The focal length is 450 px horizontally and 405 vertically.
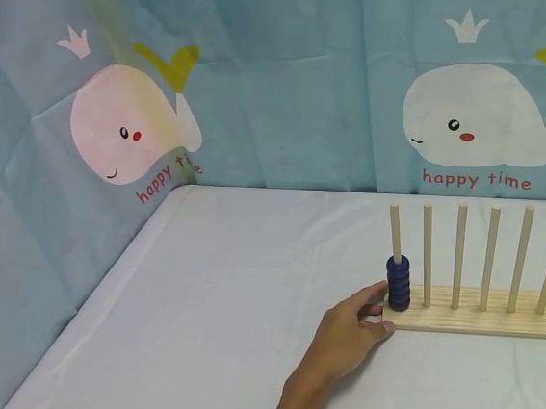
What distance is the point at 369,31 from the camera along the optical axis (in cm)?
56.9

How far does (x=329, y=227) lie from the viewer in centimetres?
75.2

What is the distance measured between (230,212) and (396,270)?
36.7 centimetres

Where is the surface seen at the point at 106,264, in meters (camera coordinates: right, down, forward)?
(-0.248, 0.097, 0.775)

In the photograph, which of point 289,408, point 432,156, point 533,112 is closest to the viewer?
point 289,408

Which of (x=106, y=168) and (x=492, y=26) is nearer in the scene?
(x=492, y=26)

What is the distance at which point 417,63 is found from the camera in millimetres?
587

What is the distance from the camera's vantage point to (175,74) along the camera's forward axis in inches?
27.80

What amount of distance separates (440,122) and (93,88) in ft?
1.718

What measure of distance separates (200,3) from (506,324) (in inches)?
24.64

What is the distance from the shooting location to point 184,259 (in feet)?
2.462

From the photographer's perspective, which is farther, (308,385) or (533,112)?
(533,112)

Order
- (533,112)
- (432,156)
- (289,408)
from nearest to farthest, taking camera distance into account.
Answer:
(289,408), (533,112), (432,156)

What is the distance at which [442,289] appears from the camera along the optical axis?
60.8 centimetres

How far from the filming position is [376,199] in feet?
2.607

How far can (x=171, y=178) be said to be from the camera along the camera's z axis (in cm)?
90.1

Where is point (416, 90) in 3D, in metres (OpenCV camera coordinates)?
(0.209, -0.185, 0.619)

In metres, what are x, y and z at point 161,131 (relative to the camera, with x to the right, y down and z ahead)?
(-0.194, -0.149, 0.847)

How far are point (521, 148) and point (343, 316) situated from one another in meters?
0.393

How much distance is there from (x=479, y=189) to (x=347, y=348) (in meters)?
0.398

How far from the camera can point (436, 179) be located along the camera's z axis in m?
0.733

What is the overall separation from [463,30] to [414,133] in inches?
7.95

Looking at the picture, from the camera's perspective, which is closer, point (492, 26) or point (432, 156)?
point (492, 26)
